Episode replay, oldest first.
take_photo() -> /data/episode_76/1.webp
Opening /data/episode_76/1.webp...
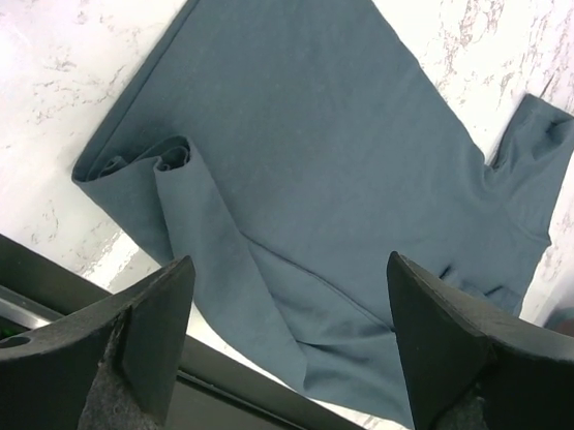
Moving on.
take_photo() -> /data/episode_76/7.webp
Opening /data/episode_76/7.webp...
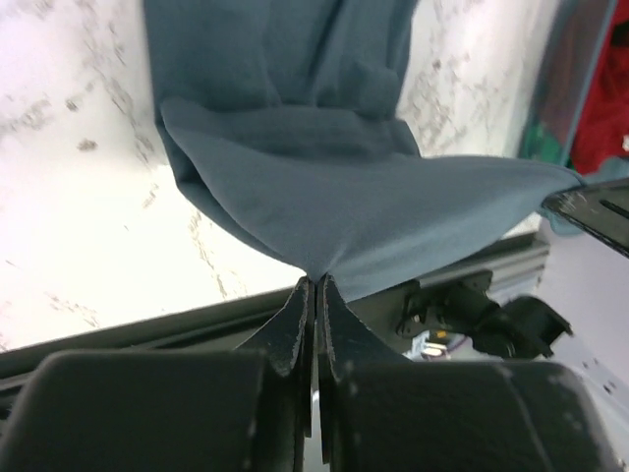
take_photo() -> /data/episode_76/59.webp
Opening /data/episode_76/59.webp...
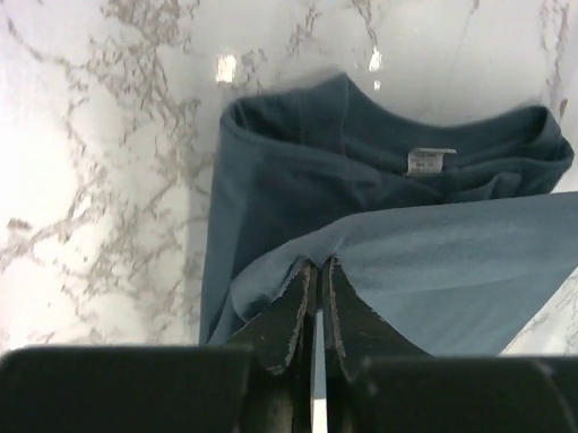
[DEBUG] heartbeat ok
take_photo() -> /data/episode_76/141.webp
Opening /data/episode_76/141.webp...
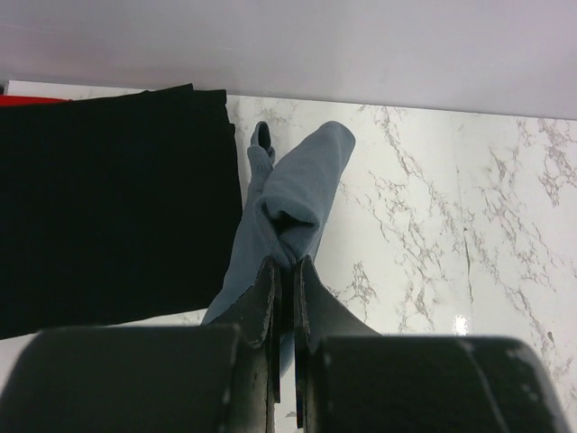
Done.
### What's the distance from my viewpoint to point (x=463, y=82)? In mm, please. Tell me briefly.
I'd say 440 millimetres.

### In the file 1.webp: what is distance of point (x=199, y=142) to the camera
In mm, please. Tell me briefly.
Close to 297 millimetres.

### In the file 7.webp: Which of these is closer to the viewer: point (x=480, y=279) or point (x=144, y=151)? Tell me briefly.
It looks like point (x=144, y=151) is nearer.

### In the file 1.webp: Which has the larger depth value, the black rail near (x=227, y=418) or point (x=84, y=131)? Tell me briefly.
The black rail near (x=227, y=418) is the more distant one.

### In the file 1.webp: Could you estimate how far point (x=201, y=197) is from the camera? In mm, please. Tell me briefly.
Somewhere near 276 millimetres.

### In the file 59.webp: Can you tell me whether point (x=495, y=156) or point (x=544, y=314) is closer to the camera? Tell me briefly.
The nearer one is point (x=495, y=156).

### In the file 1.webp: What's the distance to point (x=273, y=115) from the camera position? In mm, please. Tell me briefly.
I'd say 323 millimetres.

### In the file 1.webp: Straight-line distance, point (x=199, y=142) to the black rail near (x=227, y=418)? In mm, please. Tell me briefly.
Approximately 252 millimetres.

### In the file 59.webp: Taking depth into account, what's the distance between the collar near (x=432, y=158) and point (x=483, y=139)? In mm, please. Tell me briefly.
I'd say 43 millimetres.

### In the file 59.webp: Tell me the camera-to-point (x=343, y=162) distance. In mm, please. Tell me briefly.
Around 237 millimetres.

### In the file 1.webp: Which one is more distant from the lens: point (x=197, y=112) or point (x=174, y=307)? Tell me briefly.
Point (x=197, y=112) is further.

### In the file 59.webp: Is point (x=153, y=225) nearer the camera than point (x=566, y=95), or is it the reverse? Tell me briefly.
The nearer one is point (x=153, y=225).

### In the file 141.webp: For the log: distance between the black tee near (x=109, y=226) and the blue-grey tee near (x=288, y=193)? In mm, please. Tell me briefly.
Estimated: 263 millimetres.

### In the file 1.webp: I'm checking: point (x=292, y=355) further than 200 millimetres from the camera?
yes

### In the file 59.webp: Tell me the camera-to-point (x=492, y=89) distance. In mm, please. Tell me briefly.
The camera is 267 millimetres from point (x=492, y=89).

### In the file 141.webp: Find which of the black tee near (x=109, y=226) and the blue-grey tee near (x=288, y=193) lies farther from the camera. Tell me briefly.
I'd go with the black tee.

